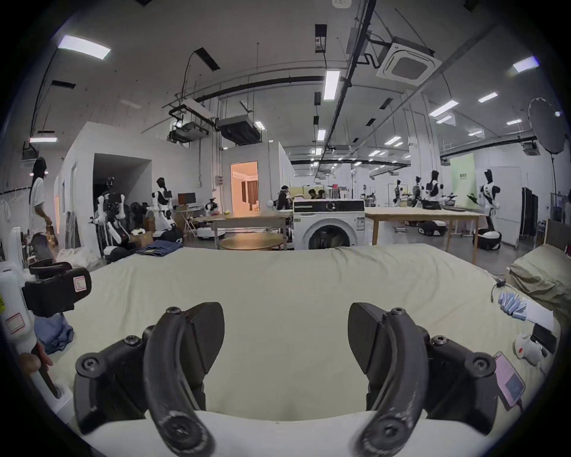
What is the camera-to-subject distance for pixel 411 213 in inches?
46.91

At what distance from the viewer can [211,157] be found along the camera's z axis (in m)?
5.57

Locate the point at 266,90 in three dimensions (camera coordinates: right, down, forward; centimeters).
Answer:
(-70.5, -527.2, 502.9)

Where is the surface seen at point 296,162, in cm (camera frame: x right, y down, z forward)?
(52.9, -327.6, 799.1)

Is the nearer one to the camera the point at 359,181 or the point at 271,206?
the point at 271,206

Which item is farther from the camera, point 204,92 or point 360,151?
point 360,151

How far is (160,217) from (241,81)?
195.93 inches

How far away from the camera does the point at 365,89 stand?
15.096 ft

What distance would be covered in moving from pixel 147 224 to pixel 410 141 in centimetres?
938.7

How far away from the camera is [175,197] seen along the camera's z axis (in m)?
4.75

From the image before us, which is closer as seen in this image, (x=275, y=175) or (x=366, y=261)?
(x=366, y=261)

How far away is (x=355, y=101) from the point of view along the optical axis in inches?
221.34

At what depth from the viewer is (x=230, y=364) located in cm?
24.0

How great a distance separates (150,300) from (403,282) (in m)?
0.86

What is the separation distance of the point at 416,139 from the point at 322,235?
6523 millimetres

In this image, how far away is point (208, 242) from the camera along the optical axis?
3.65 meters

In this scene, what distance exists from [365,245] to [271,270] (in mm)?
1090

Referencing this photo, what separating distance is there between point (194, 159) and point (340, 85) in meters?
5.54

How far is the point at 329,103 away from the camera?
611.9 cm

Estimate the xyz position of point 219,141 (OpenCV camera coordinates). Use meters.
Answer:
(-2.644, -3.484, 5.873)

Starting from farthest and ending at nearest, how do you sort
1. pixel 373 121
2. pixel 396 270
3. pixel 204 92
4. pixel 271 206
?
pixel 373 121, pixel 204 92, pixel 271 206, pixel 396 270

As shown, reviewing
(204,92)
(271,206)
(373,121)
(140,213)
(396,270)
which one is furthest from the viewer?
(373,121)

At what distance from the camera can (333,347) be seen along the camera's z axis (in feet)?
0.92
